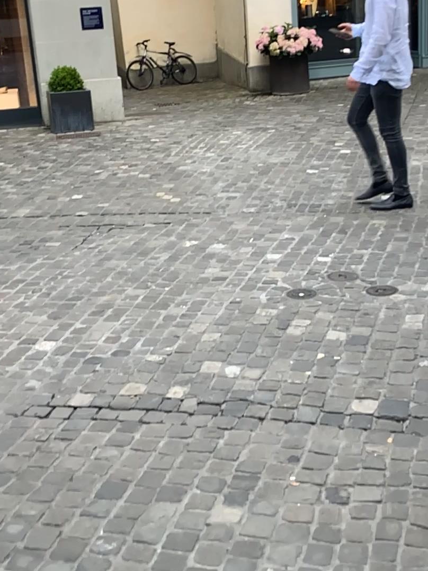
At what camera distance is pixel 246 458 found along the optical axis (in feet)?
10.1

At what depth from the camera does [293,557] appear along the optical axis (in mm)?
2522

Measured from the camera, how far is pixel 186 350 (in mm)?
3975

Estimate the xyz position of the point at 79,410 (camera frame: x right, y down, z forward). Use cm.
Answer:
(-54, 50, 351)

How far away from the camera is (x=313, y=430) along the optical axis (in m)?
3.23

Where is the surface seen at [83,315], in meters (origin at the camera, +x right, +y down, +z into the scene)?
(-0.68, 0.15, 4.45)

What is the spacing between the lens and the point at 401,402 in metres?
3.36

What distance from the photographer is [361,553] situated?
2515 mm

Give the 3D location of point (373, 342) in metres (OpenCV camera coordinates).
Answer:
(0.73, 0.26, 3.87)

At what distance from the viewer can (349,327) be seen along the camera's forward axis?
406 centimetres

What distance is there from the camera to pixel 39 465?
10.2 feet

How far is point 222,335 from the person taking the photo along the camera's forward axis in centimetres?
411
